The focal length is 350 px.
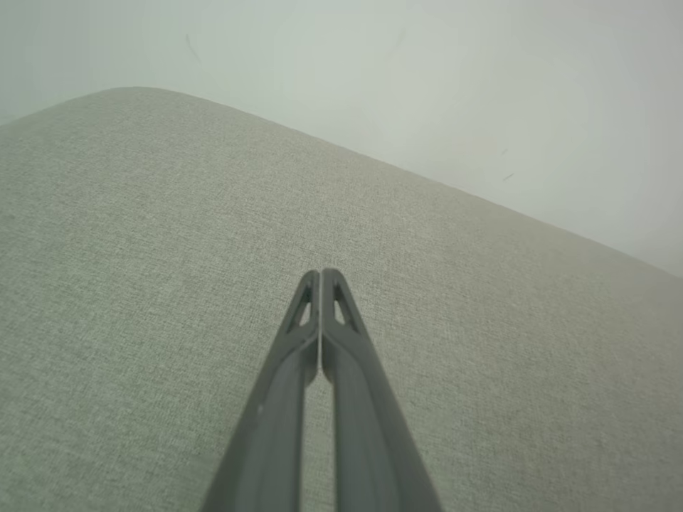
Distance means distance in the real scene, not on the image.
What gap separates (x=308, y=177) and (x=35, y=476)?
0.29 meters

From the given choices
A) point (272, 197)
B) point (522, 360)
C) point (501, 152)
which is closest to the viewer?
point (522, 360)

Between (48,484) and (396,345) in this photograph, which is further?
(396,345)

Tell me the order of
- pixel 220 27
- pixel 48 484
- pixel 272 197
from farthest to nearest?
pixel 220 27 → pixel 272 197 → pixel 48 484

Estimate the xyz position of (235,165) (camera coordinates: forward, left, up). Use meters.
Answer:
(0.313, 0.097, 0.084)

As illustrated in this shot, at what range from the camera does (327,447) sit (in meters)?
0.16

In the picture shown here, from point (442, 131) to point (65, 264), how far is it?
22.97 inches

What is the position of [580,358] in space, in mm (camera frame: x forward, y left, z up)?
(262, -179, -77)

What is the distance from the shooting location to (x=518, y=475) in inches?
7.20

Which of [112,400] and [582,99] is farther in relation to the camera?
[582,99]

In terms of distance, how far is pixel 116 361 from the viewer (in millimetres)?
155

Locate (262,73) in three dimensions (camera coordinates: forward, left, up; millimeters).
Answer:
(577, 133, 306)

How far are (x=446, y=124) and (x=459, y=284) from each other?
417 mm

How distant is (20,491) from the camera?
112 millimetres

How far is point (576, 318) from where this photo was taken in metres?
0.30

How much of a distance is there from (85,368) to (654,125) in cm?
80.4

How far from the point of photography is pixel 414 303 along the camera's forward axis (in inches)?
9.65

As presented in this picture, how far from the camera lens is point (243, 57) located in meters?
0.56

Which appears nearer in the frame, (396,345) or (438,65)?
(396,345)

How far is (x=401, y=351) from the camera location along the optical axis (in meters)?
0.21

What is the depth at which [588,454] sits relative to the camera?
20.6 centimetres

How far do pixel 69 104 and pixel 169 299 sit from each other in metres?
0.30

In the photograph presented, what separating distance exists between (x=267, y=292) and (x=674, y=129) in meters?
0.73
